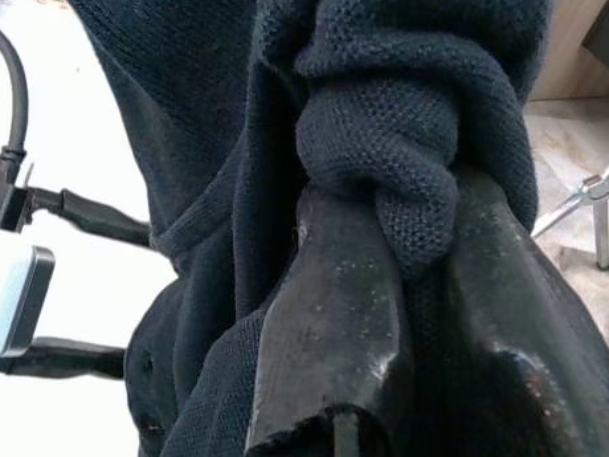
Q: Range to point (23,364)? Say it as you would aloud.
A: twenty centimetres
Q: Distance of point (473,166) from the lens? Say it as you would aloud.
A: seven centimetres
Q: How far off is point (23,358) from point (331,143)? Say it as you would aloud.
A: seventeen centimetres
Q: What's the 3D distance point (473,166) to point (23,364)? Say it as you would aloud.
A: eighteen centimetres
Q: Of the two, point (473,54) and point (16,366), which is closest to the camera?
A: point (473,54)
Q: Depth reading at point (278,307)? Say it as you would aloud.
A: six centimetres
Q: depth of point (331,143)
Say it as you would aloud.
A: seven centimetres
